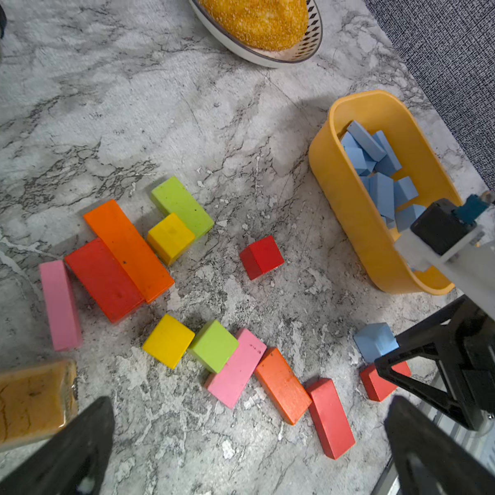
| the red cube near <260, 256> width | 0.038 metres. |
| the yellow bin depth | 0.374 metres. |
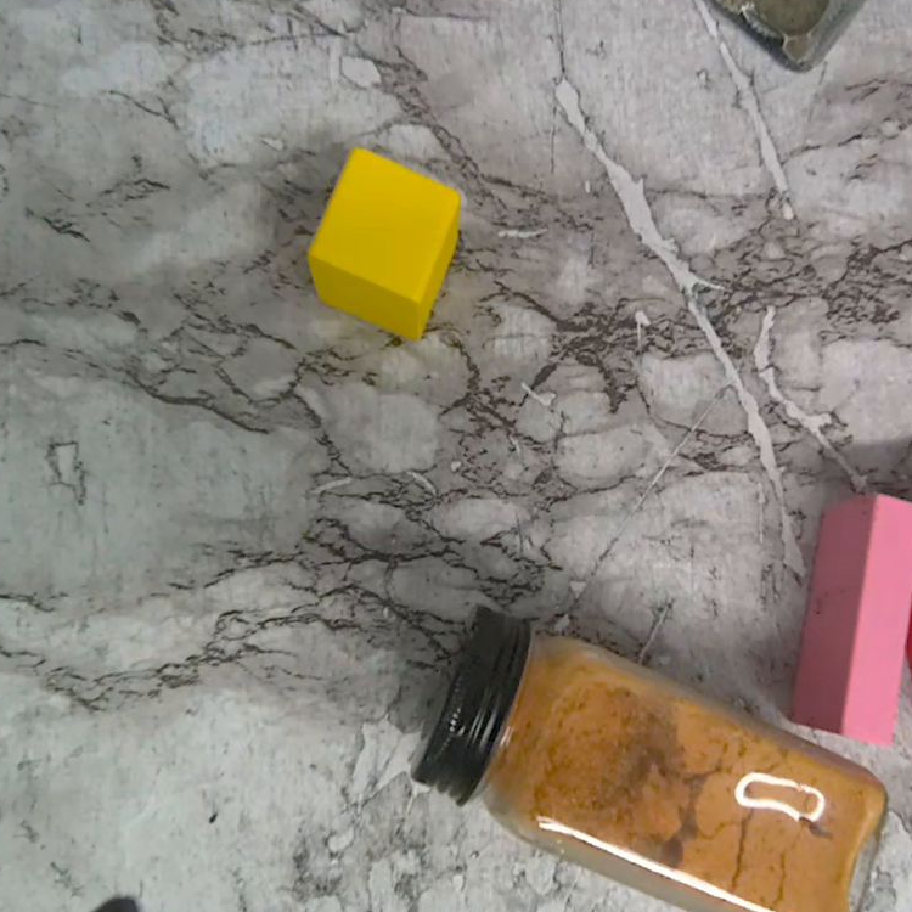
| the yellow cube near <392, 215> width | 0.032 metres. |
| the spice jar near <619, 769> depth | 0.177 metres. |
